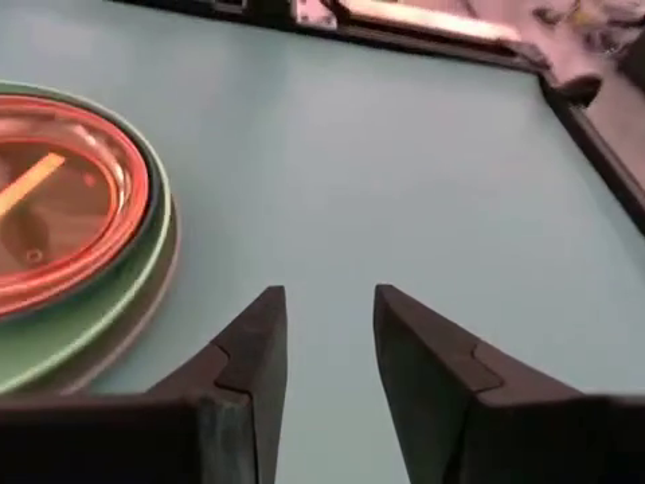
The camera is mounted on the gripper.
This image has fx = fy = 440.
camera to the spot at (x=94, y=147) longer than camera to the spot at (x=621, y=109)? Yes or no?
no
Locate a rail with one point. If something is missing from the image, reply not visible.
(x=608, y=166)
